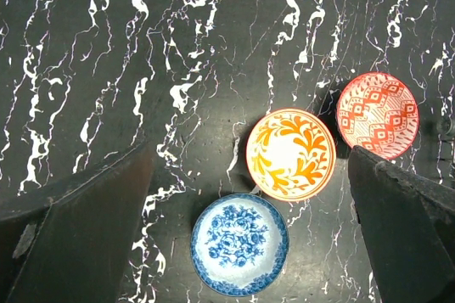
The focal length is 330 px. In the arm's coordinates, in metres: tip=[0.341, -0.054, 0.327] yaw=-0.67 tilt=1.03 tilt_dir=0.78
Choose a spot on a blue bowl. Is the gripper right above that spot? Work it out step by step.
Blue bowl: at (240, 238)
Where the gripper would land: (209, 155)
Error right in the picture: about 0.042 m
Error up in the picture: about -0.108 m
Picture right, in the arm's axes = (cos(yaw), sin(yaw)) = (cos(-0.67), sin(-0.67)) = (0.784, -0.621)
Picture up, in the arm's axes = (-sin(yaw), cos(yaw)) = (0.621, 0.784)
Move = error right * picture right + error up * picture up = 0.042 * (0.784, -0.621) + (-0.108) * (0.621, 0.784) = (-0.034, -0.111) m
Target = tip + move = (0.341, -0.054) + (-0.034, -0.111) = (0.307, -0.165) m
Length of the move = sqrt((-0.034)^2 + (-0.111)^2) = 0.116 m
Lined up (within 0.02 m)? 0.116 >= 0.02, so no
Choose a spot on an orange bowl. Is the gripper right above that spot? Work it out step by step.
Orange bowl: at (289, 149)
Where the gripper would land: (209, 155)
Error right in the picture: about 0.109 m
Error up in the picture: about 0.009 m
Picture right, in the arm's axes = (cos(yaw), sin(yaw)) = (cos(-0.67), sin(-0.67)) = (0.784, -0.621)
Picture up, in the arm's axes = (-sin(yaw), cos(yaw)) = (0.621, 0.784)
Move = error right * picture right + error up * picture up = 0.109 * (0.784, -0.621) + 0.009 * (0.621, 0.784) = (0.091, -0.061) m
Target = tip + move = (0.341, -0.054) + (0.091, -0.061) = (0.432, -0.115) m
Length of the move = sqrt(0.091^2 + (-0.061)^2) = 0.110 m
Lined up (within 0.02 m)? 0.110 >= 0.02, so no
